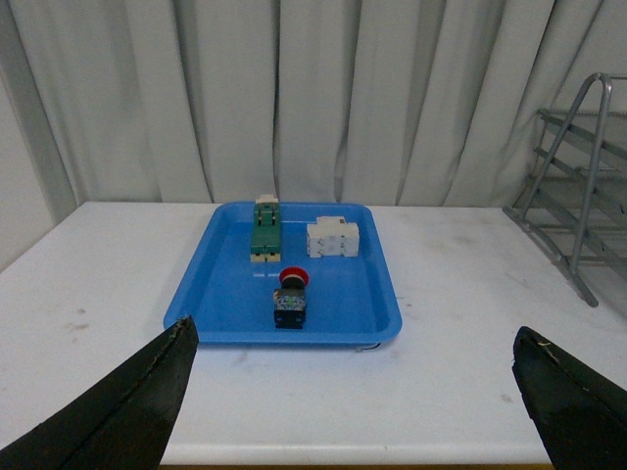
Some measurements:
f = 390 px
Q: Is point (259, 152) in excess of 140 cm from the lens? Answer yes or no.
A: No
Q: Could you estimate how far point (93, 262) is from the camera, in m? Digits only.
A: 0.579
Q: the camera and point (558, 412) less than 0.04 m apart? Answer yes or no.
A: No
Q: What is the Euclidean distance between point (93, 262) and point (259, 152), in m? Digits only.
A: 0.309
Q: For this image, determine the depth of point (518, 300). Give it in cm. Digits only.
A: 51.5
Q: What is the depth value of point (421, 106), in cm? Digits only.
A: 62.4
